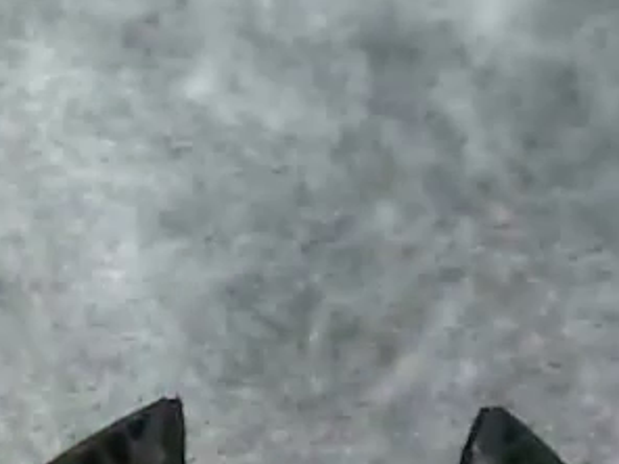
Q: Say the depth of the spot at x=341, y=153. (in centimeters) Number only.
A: 12.5
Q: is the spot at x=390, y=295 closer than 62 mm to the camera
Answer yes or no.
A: No.
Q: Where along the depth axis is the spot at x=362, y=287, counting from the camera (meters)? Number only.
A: 0.131
